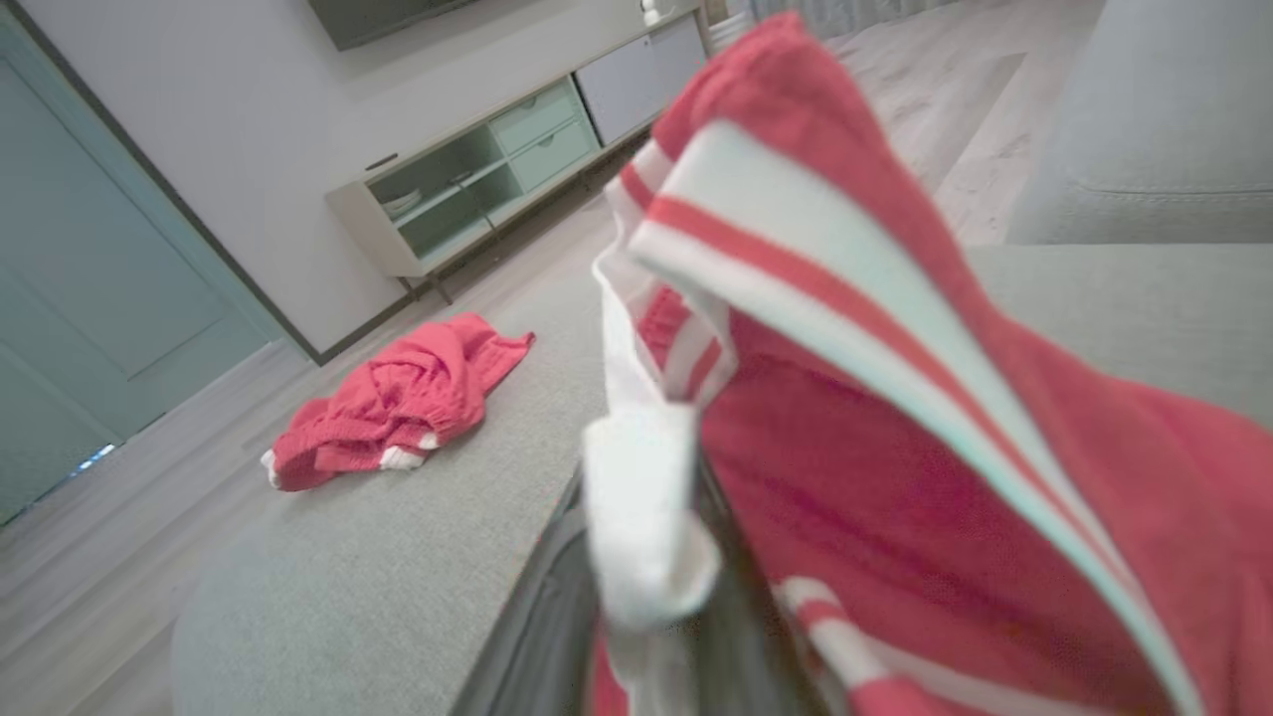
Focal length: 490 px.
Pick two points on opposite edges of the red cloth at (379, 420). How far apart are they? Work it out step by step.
Real size ≈ 19.9 cm
Endpoints: (280, 489), (501, 337)
Apparent size = √((501 - 280)² + (489 - 337)²) = 268 px
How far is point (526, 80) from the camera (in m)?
2.20
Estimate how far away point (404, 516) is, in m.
0.28
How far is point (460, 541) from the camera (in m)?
0.24
